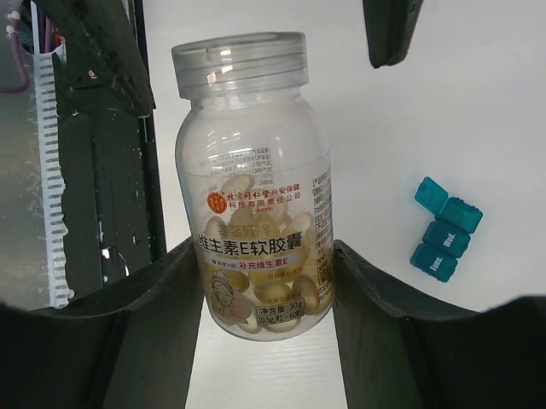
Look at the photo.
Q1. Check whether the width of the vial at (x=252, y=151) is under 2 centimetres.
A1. no

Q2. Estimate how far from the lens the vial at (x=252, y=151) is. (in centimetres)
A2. 9.5 centimetres

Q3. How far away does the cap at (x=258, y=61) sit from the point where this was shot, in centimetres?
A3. 8.8 centimetres

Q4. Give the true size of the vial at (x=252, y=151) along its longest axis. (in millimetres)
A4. 94 millimetres

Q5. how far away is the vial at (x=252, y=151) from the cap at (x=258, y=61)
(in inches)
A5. 0.9 inches

